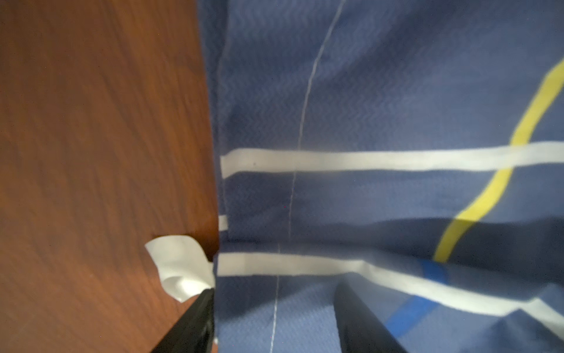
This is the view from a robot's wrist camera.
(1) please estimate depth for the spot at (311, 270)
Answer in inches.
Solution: 3.4 in
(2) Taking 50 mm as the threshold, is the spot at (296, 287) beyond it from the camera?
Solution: yes
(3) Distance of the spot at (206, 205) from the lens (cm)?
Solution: 8.6 cm
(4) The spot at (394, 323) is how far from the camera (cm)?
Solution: 9.8 cm
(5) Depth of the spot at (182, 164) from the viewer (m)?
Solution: 0.076 m
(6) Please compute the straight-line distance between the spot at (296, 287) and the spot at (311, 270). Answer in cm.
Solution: 1.1 cm
